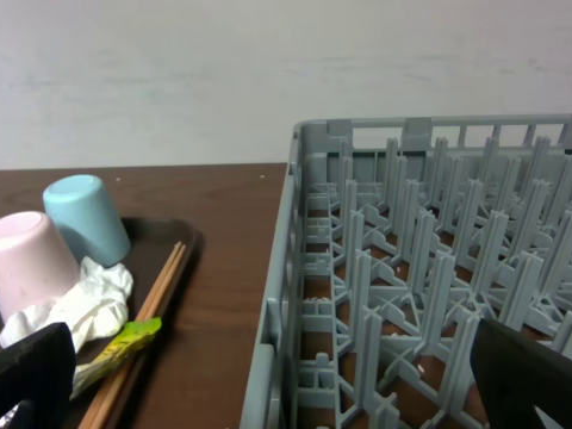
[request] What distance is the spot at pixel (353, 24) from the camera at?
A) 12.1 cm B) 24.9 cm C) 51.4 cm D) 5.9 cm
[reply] C) 51.4 cm
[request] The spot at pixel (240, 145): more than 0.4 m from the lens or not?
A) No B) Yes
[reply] B) Yes
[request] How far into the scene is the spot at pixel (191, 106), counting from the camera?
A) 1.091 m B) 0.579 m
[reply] B) 0.579 m
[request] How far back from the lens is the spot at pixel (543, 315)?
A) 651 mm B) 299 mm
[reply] B) 299 mm
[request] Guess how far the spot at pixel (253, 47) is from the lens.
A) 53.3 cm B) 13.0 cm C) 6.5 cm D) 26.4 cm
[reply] A) 53.3 cm
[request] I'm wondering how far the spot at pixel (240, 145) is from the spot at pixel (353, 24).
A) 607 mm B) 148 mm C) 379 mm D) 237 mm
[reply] D) 237 mm
